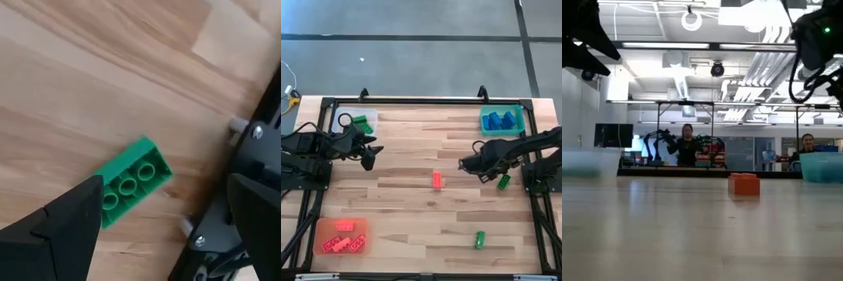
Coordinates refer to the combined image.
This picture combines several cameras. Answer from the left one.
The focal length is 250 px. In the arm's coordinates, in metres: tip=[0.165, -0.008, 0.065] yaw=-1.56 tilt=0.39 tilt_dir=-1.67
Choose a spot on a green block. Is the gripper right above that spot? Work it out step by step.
Green block: at (132, 191)
Going straight down, the gripper lands at: (113, 122)
Offset right in the image ≈ 0.006 m
Offset up in the image ≈ -0.047 m
Image right, in the arm's axes = (cos(yaw), sin(yaw)) = (cos(-1.56), sin(-1.56)) = (0.011, -1.000)
Image up, in the arm's axes = (-sin(yaw), cos(yaw)) = (1.000, 0.011)
Move = offset right · image right + offset up · image up = 0.006 · (0.011, -1.000) + (-0.047) · (1.000, 0.011) = (-0.047, -0.007) m
New position = tip + move = (0.165, -0.008) + (-0.047, -0.007) = (0.118, -0.015) m
Length of the move = √((-0.047)² + (-0.007)²) = 0.048 m
Lined up (within 0.02 m)? 0.048 ≥ 0.02, so no
